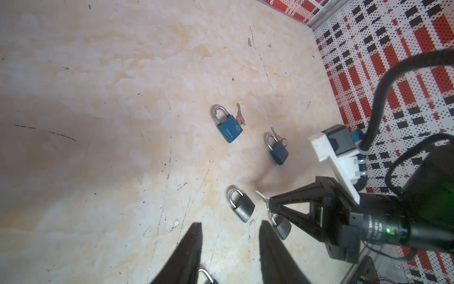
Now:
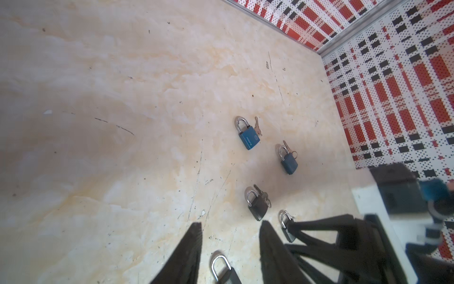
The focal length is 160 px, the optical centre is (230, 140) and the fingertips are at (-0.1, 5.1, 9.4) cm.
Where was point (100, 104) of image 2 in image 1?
[22, 107]
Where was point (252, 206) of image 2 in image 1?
[236, 207]
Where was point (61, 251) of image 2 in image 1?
out of view
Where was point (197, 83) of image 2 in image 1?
[160, 69]
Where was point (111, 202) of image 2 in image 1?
[48, 229]
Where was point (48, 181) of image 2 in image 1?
out of view
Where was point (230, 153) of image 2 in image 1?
[207, 149]
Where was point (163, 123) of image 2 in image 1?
[116, 122]
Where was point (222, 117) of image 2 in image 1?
[195, 107]
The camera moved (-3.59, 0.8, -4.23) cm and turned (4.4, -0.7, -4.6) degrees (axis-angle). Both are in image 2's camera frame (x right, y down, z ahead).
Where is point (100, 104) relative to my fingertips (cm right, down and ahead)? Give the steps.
Match in image 1: (22, 107)
Lens distortion: small
Corrected for the turn = (22, 107) rotated by (-4.4, 0.7, 4.6) degrees = (33, 104)
Parallax in x = 33 − 100 = -67 px
Pixels from centre = 33 − 230 = -197 px
Depth = (focal length × move right − pixels from centre × move ahead) ÷ parallax = (160 × (-3.59) − (-197) × (-4.23)) ÷ (-67) = (-574.4 − 833.31) ÷ (-67) = -1407.71 ÷ (-67) = 21.0 cm
Right of the camera ≈ -17.1 cm
Down from the camera ≈ -4.4 cm
Offset = (right, down, depth) − fingertips = (-17.1, -4.4, 21.0) − (-0.1, 5.1, 9.4) = (-17.0, -9.5, 11.6) cm
Between the fingers? no
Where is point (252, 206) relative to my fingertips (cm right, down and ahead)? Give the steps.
Match in image 1: (236, 207)
Lens distortion: small
Corrected for the turn = (236, 207) rotated by (-4.4, 0.7, 4.6) degrees = (232, 222)
Parallax in x = 232 − 252 = -20 px
Pixels from centre = 232 − 230 = 2 px
Depth = (focal length × move right − pixels from centre × move ahead) ÷ parallax = (160 × (-3.59) − 2 × (-4.23)) ÷ (-20) = (-574.4 − (-8.46)) ÷ (-20) = -565.94 ÷ (-20) = 28.3 cm
Right of the camera ≈ 3.9 cm
Down from the camera ≈ 10.9 cm
Offset = (right, down, depth) − fingertips = (3.9, 10.9, 28.3) − (-0.1, 5.1, 9.4) = (4.0, 5.8, 18.9) cm
Between the fingers? no
